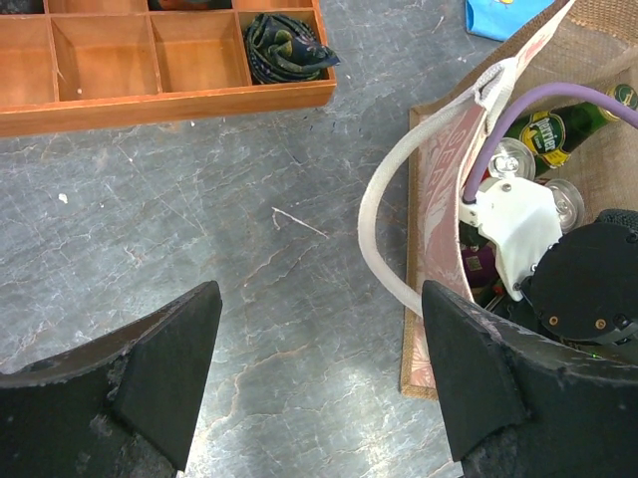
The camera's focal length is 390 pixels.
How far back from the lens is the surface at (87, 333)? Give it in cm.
I'd say 35.6 centimeters.
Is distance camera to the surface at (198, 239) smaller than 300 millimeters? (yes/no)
No.
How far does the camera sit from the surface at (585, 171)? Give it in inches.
About 15.1 inches.
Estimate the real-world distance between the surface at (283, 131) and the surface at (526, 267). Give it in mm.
About 290 millimeters.
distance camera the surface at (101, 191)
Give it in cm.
Close to 37.8 centimeters.
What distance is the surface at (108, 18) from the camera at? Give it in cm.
I'd say 36.3 centimeters.
